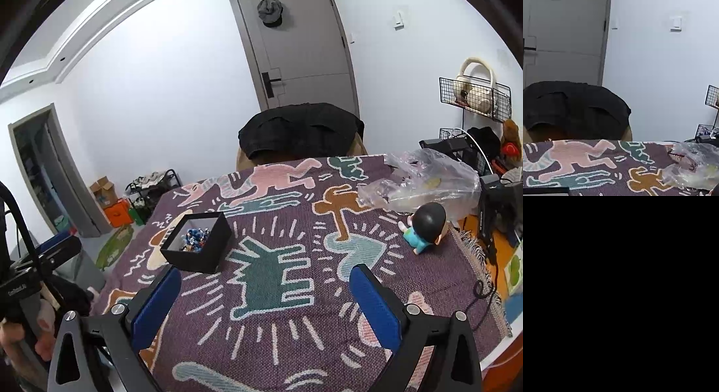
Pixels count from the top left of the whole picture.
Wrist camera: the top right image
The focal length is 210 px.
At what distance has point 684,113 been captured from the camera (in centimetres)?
125.0

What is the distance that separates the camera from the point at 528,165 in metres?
0.49

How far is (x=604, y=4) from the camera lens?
191.3 cm

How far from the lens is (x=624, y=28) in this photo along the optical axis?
5.808ft

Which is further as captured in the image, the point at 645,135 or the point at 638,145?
the point at 645,135

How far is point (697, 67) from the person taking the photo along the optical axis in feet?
3.89

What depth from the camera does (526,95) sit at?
2.541ft

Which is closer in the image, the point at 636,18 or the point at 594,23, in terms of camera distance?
the point at 636,18

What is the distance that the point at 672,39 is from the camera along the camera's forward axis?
52.82 inches

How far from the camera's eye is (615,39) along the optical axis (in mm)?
1876

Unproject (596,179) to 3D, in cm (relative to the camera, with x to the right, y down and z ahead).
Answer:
(-6.0, 20.4, 50.1)

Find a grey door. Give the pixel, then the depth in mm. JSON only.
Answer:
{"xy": [563, 22], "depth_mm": 1735}

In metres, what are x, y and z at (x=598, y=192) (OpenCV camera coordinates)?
(-0.048, 0.217, 0.453)

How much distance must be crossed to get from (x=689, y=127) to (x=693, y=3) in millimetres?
762

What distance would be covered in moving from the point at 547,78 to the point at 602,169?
139.1cm

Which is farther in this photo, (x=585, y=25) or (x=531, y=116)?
(x=585, y=25)

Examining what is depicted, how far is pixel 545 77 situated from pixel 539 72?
7.0 cm

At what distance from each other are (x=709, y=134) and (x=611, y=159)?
57.0cm
